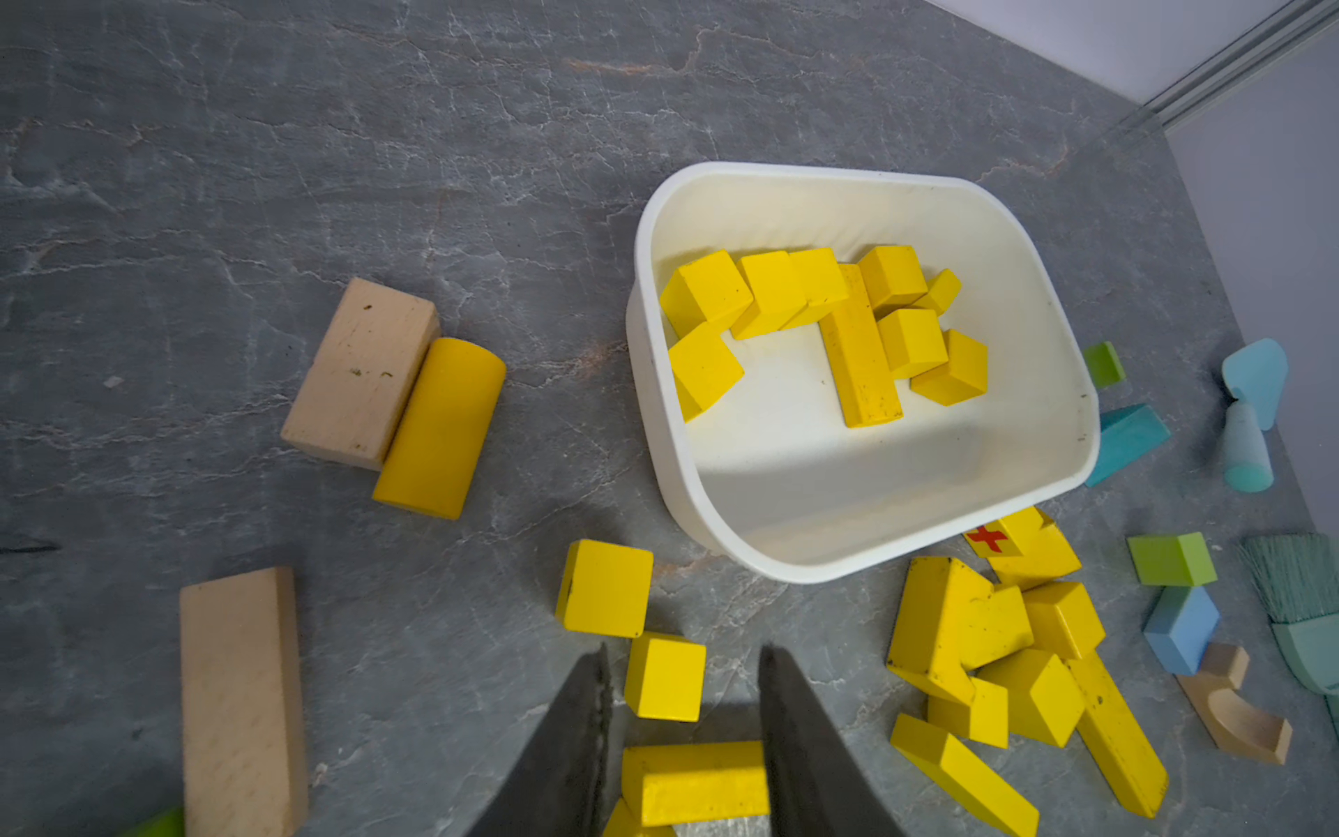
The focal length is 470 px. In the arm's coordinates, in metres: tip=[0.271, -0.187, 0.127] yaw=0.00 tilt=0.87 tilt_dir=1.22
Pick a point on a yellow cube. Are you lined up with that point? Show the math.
Yellow cube: at (663, 677)
Spot straight below the gripper: (572, 631)
Error right in the image ≈ 0.030 m
Error up in the image ≈ -0.014 m
Image right, in the arm's axes = (cos(yaw), sin(yaw)) = (cos(0.00), sin(0.00)) = (1.000, 0.000)
Image up, in the arm's axes = (-sin(yaw), cos(yaw)) = (0.000, 1.000)
Move = error right × image right + error up × image up = 0.030 × (1.000, 0.000) + (-0.014) × (0.000, 1.000) = (0.030, -0.014) m
Target = tip + move = (0.271, -0.187) + (0.030, -0.014) = (0.301, -0.201) m
Distance to move = √(0.030² + (-0.014)²) = 0.033 m
Lined up (within 0.02 m)? 0.033 ≥ 0.02, so no
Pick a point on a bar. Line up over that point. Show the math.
Bar: at (696, 783)
Spot straight below the gripper: (572, 631)
Error right in the image ≈ 0.041 m
Error up in the image ≈ -0.046 m
Image right, in the arm's axes = (cos(yaw), sin(yaw)) = (cos(0.00), sin(0.00)) = (1.000, 0.000)
Image up, in the arm's axes = (-sin(yaw), cos(yaw)) = (0.000, 1.000)
Move = error right × image right + error up × image up = 0.041 × (1.000, 0.000) + (-0.046) × (0.000, 1.000) = (0.041, -0.046) m
Target = tip + move = (0.271, -0.187) + (0.041, -0.046) = (0.312, -0.233) m
Distance to move = √(0.041² + (-0.046)²) = 0.062 m
Already lined up (within 0.02 m)? 0.062 ≥ 0.02, so no
